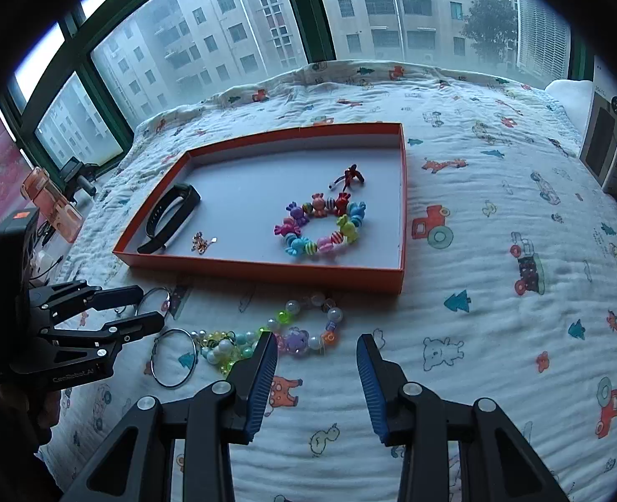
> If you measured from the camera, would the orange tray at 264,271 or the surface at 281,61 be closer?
The orange tray at 264,271
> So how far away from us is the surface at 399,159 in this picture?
24.2 cm
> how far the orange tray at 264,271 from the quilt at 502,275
16.9 cm
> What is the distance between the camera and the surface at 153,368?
16.5 cm
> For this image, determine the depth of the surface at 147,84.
47.2 cm
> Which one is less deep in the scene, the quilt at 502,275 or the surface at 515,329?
The surface at 515,329
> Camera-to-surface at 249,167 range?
30.0 cm
